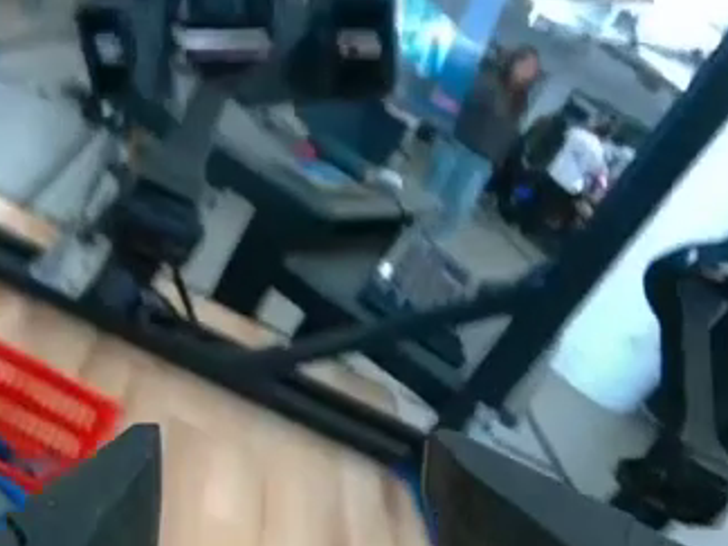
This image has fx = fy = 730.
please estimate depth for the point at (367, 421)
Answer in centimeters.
81
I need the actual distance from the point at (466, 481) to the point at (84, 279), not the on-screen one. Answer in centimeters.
63
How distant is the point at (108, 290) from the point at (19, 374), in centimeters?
17
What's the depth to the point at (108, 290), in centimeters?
66
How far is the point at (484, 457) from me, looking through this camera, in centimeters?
10
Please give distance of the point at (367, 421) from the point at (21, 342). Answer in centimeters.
38
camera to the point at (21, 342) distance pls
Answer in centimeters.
62
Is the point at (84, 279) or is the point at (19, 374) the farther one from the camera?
point at (84, 279)
